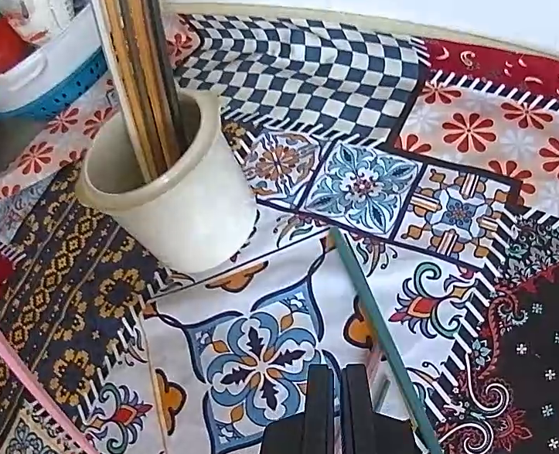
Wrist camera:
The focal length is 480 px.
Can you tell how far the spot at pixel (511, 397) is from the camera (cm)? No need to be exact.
22 centimeters
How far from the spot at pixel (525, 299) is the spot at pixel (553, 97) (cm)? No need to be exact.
16 centimeters
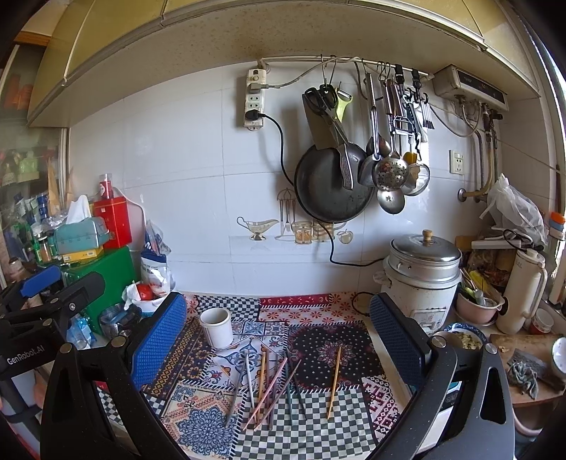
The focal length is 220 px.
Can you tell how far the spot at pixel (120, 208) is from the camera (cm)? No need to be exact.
68 centimeters
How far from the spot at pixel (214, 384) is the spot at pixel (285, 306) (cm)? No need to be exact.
39 centimeters
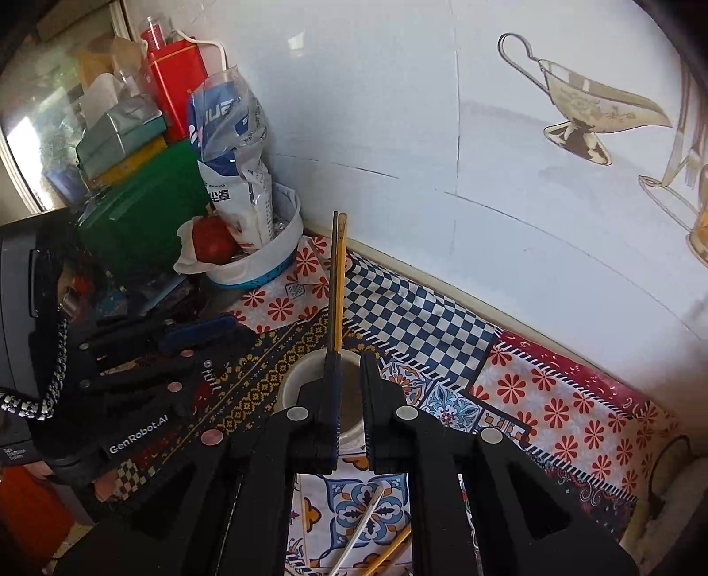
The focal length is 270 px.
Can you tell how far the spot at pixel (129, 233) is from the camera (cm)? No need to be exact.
35 centimeters
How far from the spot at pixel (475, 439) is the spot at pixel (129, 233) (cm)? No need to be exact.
52 centimeters
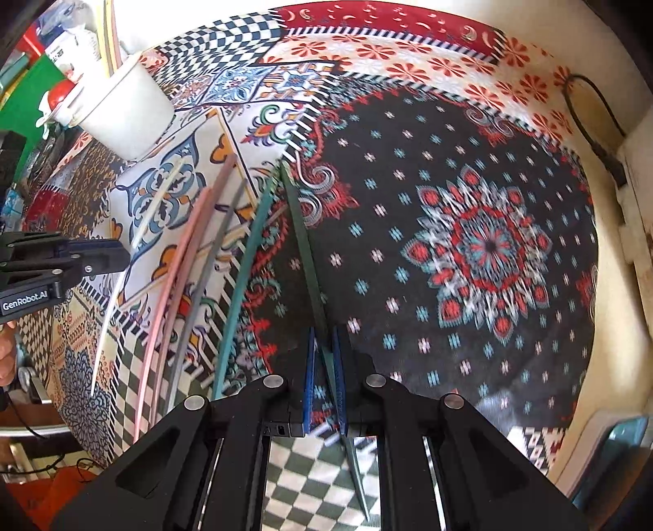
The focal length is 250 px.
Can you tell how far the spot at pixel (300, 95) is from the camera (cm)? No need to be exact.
17 centimeters
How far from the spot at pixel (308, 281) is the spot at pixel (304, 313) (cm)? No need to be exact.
2 centimeters
